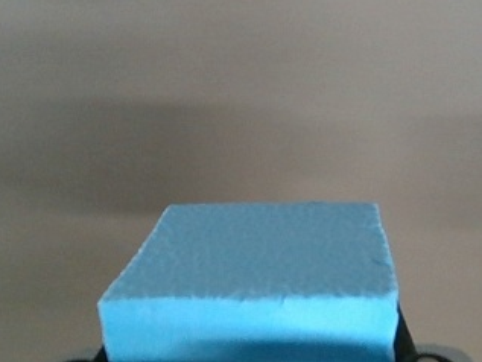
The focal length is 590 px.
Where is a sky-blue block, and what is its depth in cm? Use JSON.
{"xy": [250, 317], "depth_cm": 10.9}
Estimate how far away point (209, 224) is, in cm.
14.8
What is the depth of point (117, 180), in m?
0.325
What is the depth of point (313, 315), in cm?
10.9
